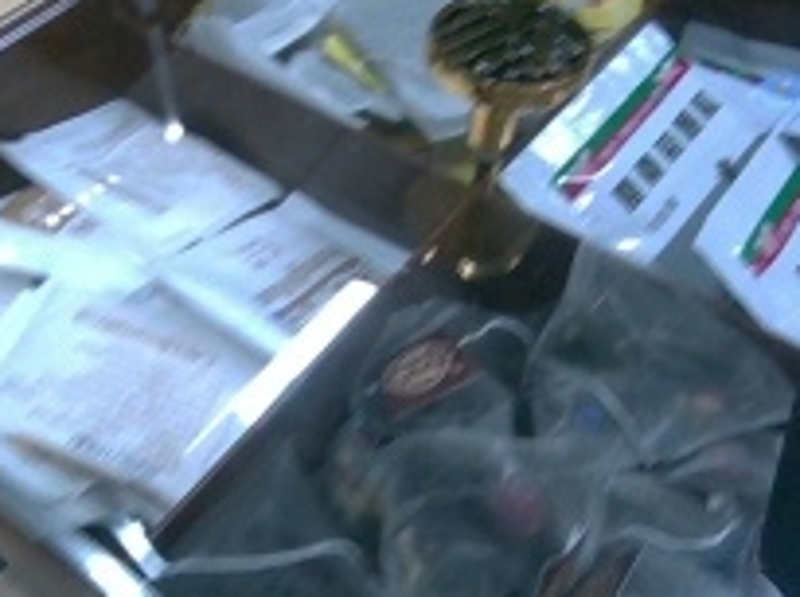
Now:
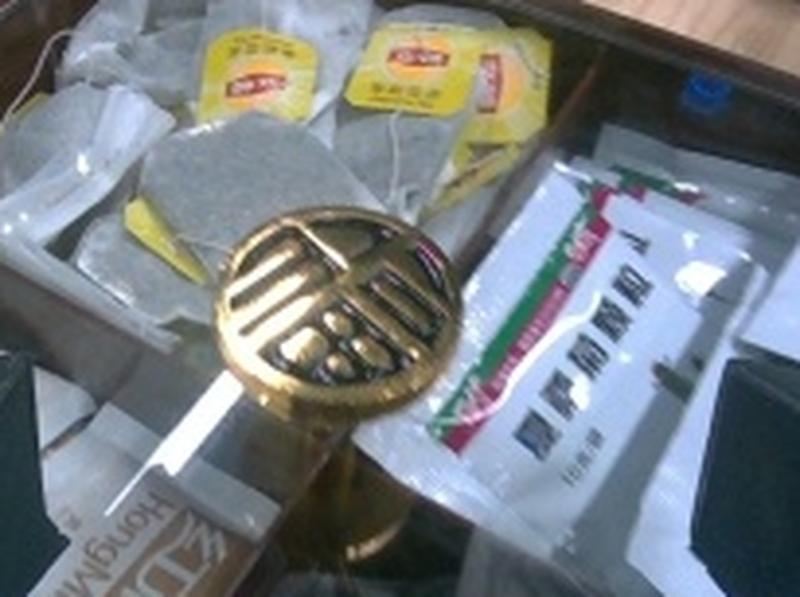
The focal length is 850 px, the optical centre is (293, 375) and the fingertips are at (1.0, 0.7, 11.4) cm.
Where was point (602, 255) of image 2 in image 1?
[684, 82]
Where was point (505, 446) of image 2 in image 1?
[604, 200]
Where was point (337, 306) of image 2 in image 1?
[509, 45]
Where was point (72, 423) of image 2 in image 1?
[267, 201]
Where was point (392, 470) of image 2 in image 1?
[520, 201]
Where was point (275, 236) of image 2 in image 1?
[465, 7]
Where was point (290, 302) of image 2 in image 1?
[480, 40]
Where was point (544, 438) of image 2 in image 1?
[632, 199]
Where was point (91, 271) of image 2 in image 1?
[300, 78]
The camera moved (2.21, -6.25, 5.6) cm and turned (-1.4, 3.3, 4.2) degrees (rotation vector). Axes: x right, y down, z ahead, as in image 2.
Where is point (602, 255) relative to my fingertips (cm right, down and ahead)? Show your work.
In image 1: (684, 82)
Lens distortion: small
Without the rotation = (684, 82) rotated by (1.4, -3.3, -4.2) degrees = (607, 40)
Shift in y = 40 − 255 = -215 px
Pixels from centre = 40 − 375 = -335 px
Depth = (focal length × move down − pixels from centre × move ahead) / shift = (850 × (-6.25) − (-335) × 5.6) / (-215) = (-5312.5 − (-1876)) / (-215) = -3436.5 / (-215) = 16.0 cm
Right of the camera = (x − centre x) × depth / focal length = (602 − 293) × 16.0 / 850 = 5.8 cm
Down from the camera = (y − centre y) × depth / focal length = (255 − 375) × 16.0 / 850 = -2.3 cm
Offset = (right, down, depth) − fingertips = (5.8, -2.3, 16.0) − (1.0, 0.7, 11.4) = (4.8, -3.0, 4.6) cm
Would closing now pinch that exact spot? no
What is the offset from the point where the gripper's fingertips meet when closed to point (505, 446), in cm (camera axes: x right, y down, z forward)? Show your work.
In image 1: (604, 200)
Lens distortion: small
Without the rotation = (604, 200) rotated by (1.4, -3.3, -4.2) degrees = (537, 161)
Shift in y = 161 − 446 = -285 px
Pixels from centre = 161 − 375 = -214 px
Depth = (focal length × move down − pixels from centre × move ahead) / shift = (850 × (-6.25) − (-214) × 5.6) / (-285) = (-5312.5 − (-1198.4)) / (-285) = -4114.1 / (-285) = 14.4 cm
Right of the camera = (x − centre x) × depth / focal length = (505 − 293) × 14.4 / 850 = 3.6 cm
Down from the camera = (y − centre y) × depth / focal length = (446 − 375) × 14.4 / 850 = 1.2 cm
Offset = (right, down, depth) − fingertips = (3.6, 1.2, 14.4) − (1.0, 0.7, 11.4) = (2.6, 0.5, 3.0) cm
Would closing now pinch that exact spot? no
